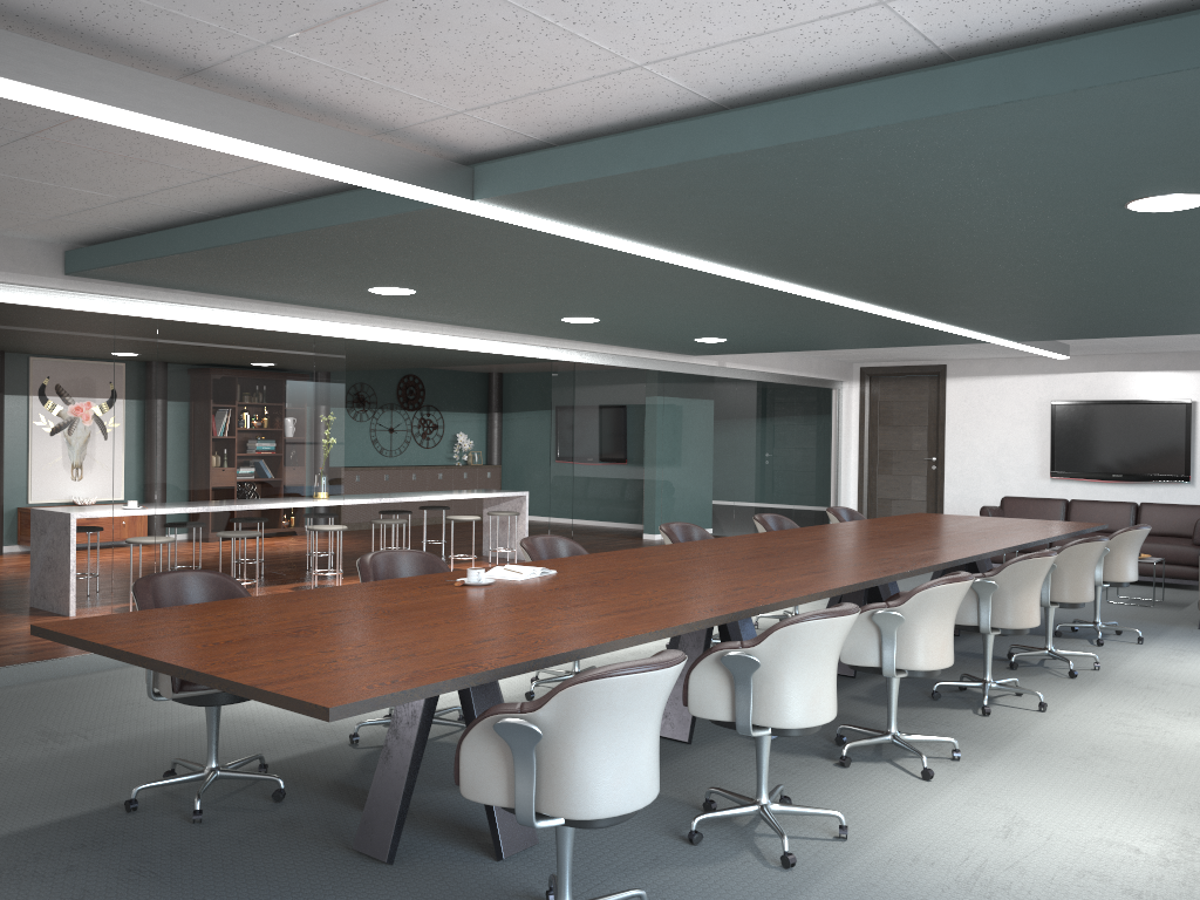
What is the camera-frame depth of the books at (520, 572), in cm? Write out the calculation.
Opposite edges: (486, 571), (555, 574)
Physical span across the line of sight ≈ 27.8 cm
Span in pixels = √((555 − 486)² + (574 − 571)²) = 69 px
Focal length ≈ 1040 px
Distance = focal length × physical span ÷ span in pixels = 1040 × 27.8 ÷ 69 = 419.0 cm
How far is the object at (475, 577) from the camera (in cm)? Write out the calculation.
Opposite edges: (456, 580), (494, 581)
Physical span across the line of sight ≈ 14.4 cm
Span in pixels = √((494 − 456)² + (581 − 580)²) = 38 px
Distance = focal length × physical span ÷ span in pixels = 1040 × 14.4 ÷ 38 = 394.1 cm
